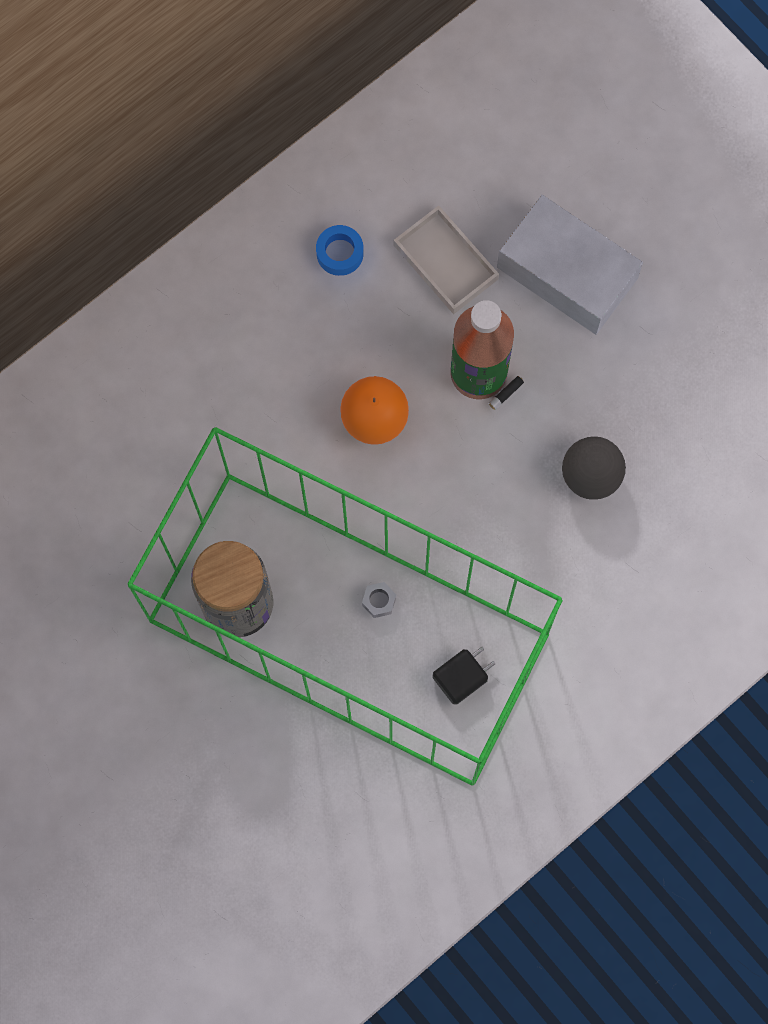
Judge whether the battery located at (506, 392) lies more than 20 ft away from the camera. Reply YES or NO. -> NO
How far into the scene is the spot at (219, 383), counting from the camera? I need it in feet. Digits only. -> 7.5
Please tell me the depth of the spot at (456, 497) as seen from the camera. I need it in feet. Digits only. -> 7.4
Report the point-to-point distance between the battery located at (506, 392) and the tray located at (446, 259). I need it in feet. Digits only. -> 0.5
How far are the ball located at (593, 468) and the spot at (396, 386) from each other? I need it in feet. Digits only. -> 0.7
